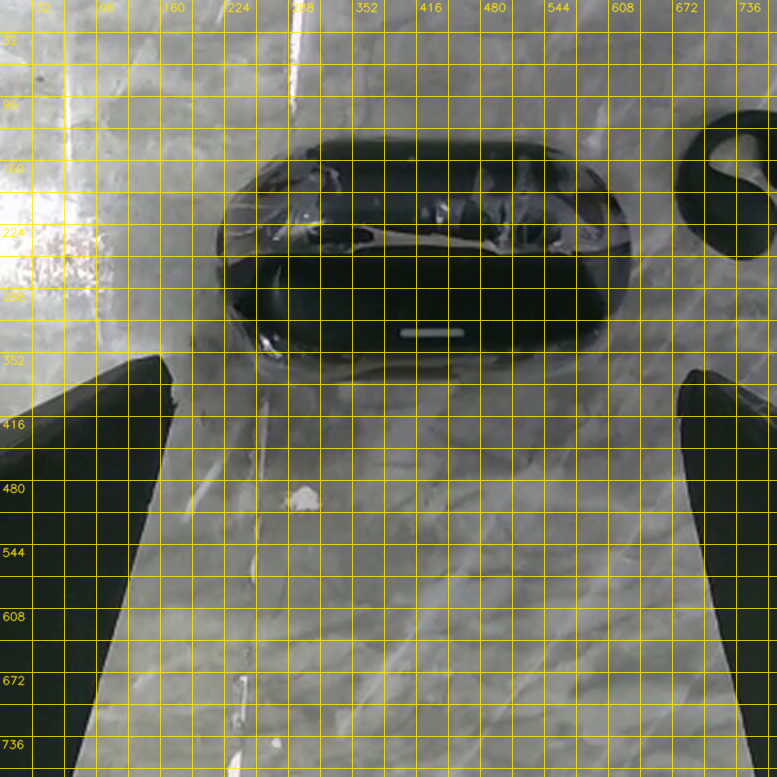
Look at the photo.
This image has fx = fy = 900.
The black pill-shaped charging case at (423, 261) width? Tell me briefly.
Probably around 0.036 meters.

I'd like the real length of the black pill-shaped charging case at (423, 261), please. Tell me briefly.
It comes to about 0.065 meters.

